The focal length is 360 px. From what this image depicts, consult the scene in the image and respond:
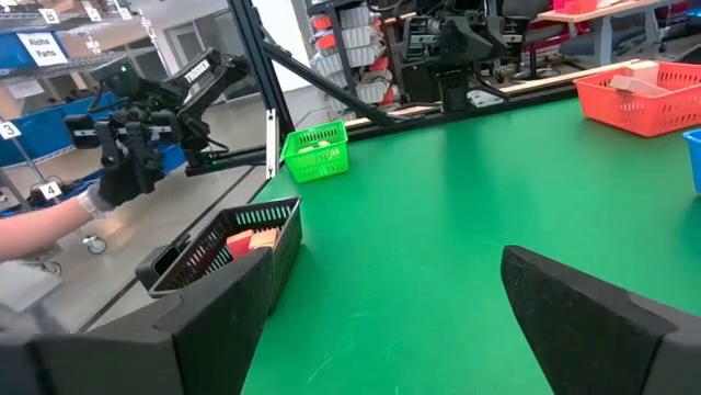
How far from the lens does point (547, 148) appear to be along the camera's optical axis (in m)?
0.484

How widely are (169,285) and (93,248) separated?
2475mm

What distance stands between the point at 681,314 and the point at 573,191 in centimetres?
36.8

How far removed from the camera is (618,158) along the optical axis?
0.415 m

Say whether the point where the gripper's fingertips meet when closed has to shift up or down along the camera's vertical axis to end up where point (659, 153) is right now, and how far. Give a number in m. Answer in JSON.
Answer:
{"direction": "up", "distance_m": 0.072}

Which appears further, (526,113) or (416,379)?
(526,113)

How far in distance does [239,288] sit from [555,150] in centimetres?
50.0

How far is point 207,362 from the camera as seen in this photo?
0.224 feet

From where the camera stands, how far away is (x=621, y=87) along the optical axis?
44.1 centimetres

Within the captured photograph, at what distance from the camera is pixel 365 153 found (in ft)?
2.128

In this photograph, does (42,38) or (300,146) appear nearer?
(300,146)

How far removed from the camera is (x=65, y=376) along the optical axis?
0.127 ft

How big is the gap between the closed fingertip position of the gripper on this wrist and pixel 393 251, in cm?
26.4

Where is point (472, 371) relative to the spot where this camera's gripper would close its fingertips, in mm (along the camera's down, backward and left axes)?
(95, -123, -70)

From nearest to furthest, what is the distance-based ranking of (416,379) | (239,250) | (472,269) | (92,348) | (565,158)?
1. (92,348)
2. (416,379)
3. (472,269)
4. (239,250)
5. (565,158)

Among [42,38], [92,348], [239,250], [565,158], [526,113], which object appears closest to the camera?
[92,348]

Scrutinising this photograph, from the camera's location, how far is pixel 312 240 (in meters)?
0.428

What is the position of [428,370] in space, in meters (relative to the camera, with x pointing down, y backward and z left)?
(0.117, -0.241, -0.053)

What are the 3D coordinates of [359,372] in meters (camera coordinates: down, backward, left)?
(0.124, -0.252, -0.006)

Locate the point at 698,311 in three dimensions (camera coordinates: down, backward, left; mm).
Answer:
(73, -229, -227)

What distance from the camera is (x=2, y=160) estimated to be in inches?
82.48

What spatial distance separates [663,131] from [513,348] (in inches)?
14.99

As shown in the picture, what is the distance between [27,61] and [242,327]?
3.002m

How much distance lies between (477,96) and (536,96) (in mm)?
106

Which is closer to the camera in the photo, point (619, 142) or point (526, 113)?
point (619, 142)

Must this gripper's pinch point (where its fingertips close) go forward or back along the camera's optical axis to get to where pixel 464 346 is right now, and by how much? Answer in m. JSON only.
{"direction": "forward", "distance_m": 0.141}

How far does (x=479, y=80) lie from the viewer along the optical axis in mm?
683
